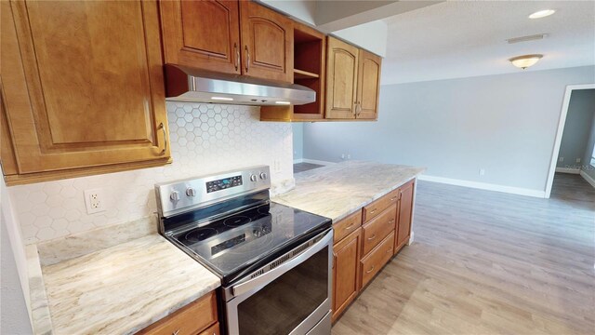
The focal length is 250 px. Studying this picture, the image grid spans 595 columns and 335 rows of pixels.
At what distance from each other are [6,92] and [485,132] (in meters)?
6.35

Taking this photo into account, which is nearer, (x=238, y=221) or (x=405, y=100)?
(x=238, y=221)

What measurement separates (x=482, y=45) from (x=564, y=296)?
265 centimetres

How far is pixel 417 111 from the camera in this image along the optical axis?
5.84 m

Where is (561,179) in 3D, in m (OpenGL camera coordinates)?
(6.25, -0.27, -6.02)

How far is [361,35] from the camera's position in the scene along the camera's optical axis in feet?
7.04

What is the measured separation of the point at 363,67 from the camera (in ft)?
7.54

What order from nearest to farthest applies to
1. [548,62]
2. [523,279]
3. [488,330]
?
[488,330]
[523,279]
[548,62]

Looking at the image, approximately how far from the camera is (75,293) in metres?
0.91

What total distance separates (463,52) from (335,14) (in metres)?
2.60

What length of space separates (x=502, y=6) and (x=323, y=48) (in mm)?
1443

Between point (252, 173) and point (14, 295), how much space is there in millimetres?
1243

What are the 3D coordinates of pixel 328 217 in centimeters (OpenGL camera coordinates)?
(19, -30, -155)

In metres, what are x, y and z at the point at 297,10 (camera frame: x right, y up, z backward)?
(0.00, 0.97, -1.57)

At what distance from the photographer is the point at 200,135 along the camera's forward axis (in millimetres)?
1534

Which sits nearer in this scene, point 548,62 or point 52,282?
point 52,282

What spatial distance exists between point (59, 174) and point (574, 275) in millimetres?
3932

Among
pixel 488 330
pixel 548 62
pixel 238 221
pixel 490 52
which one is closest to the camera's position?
pixel 238 221

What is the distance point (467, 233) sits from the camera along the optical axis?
3.35 m

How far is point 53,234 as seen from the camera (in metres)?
1.09

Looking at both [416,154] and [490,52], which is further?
[416,154]

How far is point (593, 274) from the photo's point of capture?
2.46 m

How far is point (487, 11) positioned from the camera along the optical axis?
205 centimetres
